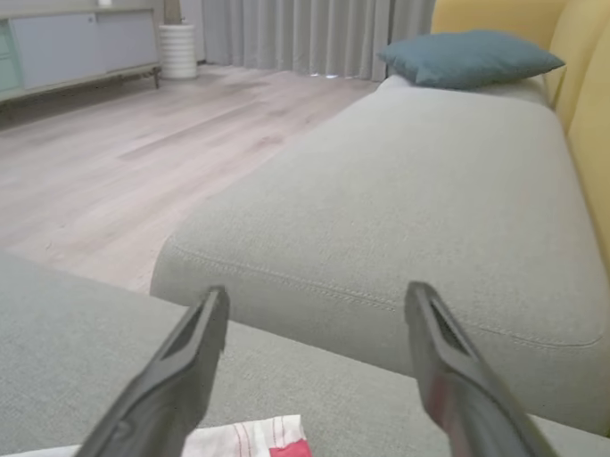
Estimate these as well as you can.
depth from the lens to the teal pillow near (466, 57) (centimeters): 139.9
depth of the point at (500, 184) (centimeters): 67.3
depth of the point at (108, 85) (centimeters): 308.6
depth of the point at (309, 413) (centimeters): 27.7
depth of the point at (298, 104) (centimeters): 270.5
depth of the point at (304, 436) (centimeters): 24.7
